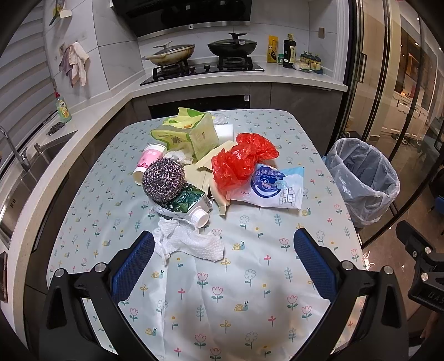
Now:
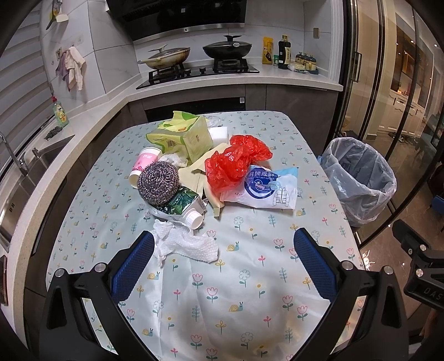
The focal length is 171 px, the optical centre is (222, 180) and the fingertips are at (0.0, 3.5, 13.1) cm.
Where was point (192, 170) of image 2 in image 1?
[198, 168]
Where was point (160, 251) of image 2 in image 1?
[165, 249]
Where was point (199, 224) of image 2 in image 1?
[205, 222]
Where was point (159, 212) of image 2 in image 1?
[163, 209]
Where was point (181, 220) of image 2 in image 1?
[186, 218]
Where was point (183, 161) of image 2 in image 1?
[188, 158]
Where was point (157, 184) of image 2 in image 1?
[163, 181]
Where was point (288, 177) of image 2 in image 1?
[294, 176]
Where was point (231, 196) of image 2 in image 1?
[237, 194]
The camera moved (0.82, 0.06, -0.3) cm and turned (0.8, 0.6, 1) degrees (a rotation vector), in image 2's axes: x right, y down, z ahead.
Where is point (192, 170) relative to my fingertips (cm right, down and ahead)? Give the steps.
Match in image 1: (198, 168)
Lens distortion: small
With the camera's turn undone = (198, 168) rotated by (-0.8, -0.6, -1) degrees = (196, 171)
Shift in x = 196 - 192 = 4 px, too small to triangulate
Estimated depth ~ 35.6 cm
Right of the camera ~ -6.4 cm
Down from the camera ~ -1.9 cm
From the fingertips = (right, down, depth) - fingertips = (-6.4, -1.9, 35.6) - (0.0, 3.5, 13.1) = (-6.4, -5.4, 22.5) cm
Is that point where the fingertips would close? no
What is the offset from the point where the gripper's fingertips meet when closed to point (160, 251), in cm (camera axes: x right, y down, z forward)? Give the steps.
Match in image 1: (165, 249)
Lens distortion: too large to triangulate
Estimated depth ~ 25.0 cm
Right of the camera ~ -10.2 cm
Down from the camera ~ 11.6 cm
From the fingertips = (right, down, depth) - fingertips = (-10.2, 11.6, 25.0) - (0.0, 3.5, 13.1) = (-10.2, 8.1, 11.9) cm
Is that point where the fingertips would close? no
